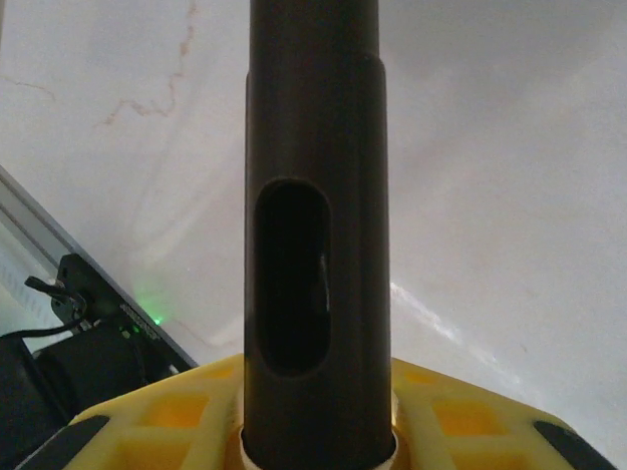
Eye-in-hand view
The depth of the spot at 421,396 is 74 mm.
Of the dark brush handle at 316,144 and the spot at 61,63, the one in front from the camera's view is the dark brush handle at 316,144.
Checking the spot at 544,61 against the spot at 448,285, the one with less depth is the spot at 544,61.
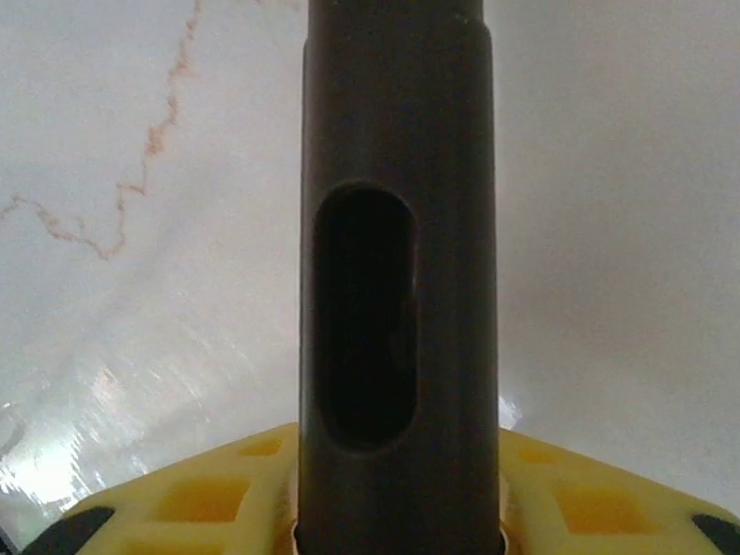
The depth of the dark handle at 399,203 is 53 mm.
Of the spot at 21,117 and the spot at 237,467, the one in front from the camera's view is the spot at 237,467.
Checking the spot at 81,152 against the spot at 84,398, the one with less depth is the spot at 81,152.
